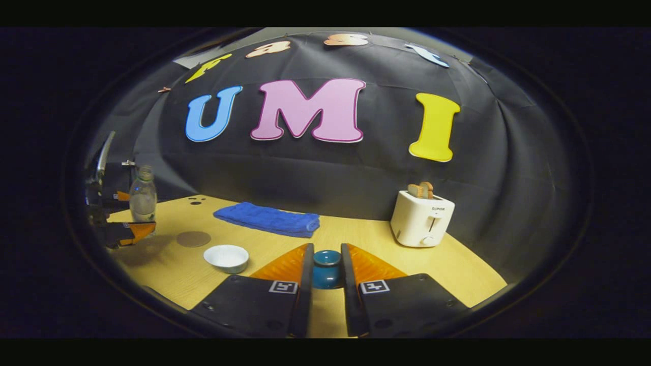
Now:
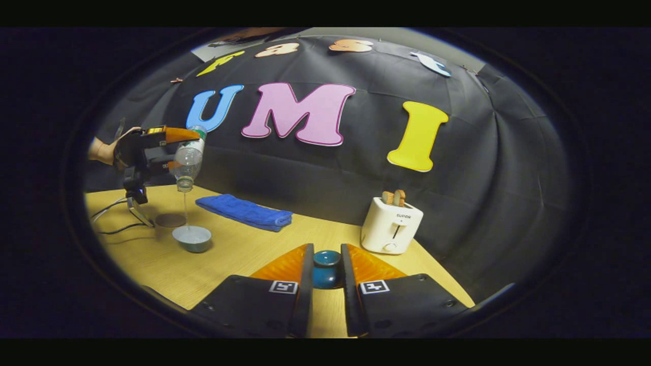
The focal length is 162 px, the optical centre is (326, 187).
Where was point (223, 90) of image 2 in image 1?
[219, 93]
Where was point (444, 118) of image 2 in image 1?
[456, 108]
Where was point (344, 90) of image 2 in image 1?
[354, 84]
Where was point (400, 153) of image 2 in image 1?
[420, 145]
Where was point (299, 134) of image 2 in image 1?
[315, 132]
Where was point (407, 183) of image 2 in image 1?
[429, 174]
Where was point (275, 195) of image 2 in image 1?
[297, 199]
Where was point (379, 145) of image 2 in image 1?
[399, 138]
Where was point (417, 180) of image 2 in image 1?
[439, 171]
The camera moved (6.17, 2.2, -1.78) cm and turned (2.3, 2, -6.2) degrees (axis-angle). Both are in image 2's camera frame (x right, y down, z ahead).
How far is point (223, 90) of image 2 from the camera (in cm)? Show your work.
In image 1: (219, 93)
Lens distortion: too large to triangulate
Depth by eye ≈ 53.9 cm
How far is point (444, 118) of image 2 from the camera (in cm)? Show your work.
In image 1: (456, 108)
Lens distortion: too large to triangulate
Depth by eye ≈ 44.3 cm
